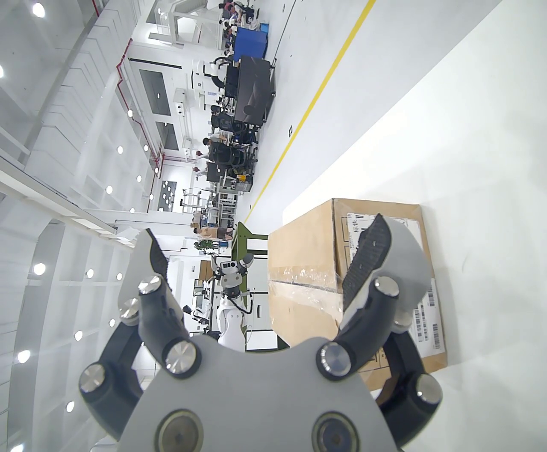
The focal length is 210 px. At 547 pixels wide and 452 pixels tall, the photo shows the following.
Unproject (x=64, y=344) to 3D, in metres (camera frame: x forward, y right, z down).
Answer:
(3.939, -4.380, 2.680)

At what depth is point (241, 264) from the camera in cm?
69.4

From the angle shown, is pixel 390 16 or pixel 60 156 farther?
pixel 60 156

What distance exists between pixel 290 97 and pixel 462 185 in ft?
9.716

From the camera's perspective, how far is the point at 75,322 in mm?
4300

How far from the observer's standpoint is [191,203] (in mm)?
6715

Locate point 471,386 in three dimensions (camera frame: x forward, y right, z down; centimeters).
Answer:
(22.4, 25.7, 21.1)

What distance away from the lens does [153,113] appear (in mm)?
6360

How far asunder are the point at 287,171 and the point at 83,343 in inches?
244.88

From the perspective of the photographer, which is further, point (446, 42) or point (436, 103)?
point (446, 42)

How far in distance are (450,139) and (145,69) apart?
7.831 m

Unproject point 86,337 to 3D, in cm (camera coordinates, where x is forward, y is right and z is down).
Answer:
(462.4, -447.6, 288.8)

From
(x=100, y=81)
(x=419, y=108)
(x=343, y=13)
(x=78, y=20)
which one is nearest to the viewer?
(x=419, y=108)

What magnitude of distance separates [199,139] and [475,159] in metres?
7.180

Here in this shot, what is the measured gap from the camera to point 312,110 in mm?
2081

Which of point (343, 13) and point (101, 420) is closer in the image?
point (101, 420)

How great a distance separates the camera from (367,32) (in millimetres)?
1305

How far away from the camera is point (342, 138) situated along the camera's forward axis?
1.564m

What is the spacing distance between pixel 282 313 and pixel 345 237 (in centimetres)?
26.9

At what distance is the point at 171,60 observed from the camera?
5.427 metres

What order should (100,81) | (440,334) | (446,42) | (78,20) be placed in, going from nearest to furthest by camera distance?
(440,334) < (446,42) < (78,20) < (100,81)

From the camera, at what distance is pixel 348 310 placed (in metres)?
0.078

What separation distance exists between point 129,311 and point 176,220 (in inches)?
257.13
